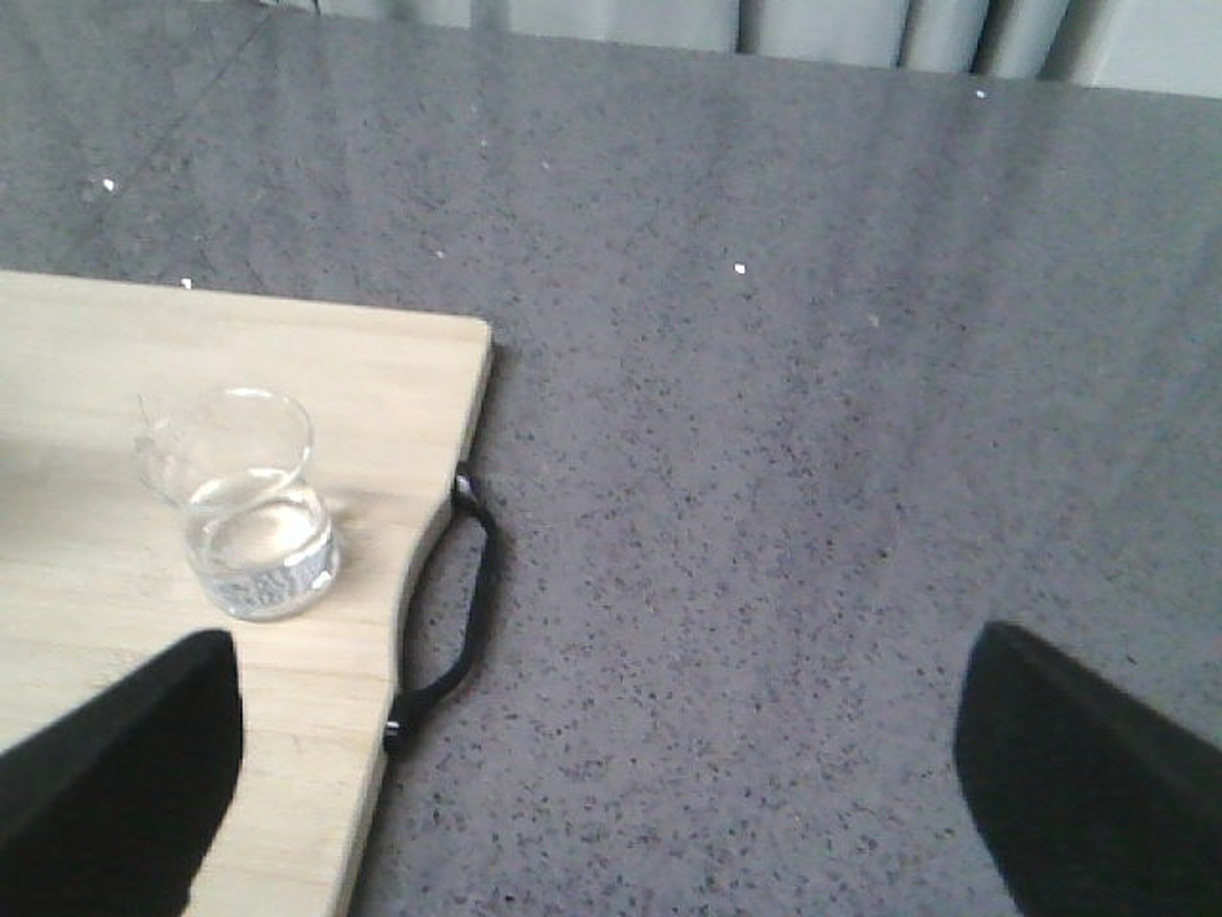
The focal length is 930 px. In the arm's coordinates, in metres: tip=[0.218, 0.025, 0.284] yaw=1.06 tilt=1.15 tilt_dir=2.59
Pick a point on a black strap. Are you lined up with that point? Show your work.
Black strap: pixel (409, 707)
Where the gripper would land if it went straight down: below the picture
Gap right in the picture ≈ -0.053 m
Gap up in the picture ≈ 0.087 m
Picture right, in the arm's axes = (cos(yaw), sin(yaw)) = (cos(1.06), sin(1.06)) = (0.489, 0.872)
Picture up, in the arm's axes = (-sin(yaw), cos(yaw)) = (-0.872, 0.489)
Move = gap right * picture right + gap up * picture up = -0.053 * (0.489, 0.872) + 0.087 * (-0.872, 0.489) = (-0.102, -0.004) m
Goal = tip + move = (0.218, 0.025) + (-0.102, -0.004) = (0.116, 0.021) m
Length of the move = sqrt((-0.102)^2 + (-0.004)^2) = 0.102 m
Lined up (within 0.02 m)? 0.102 >= 0.02, so no
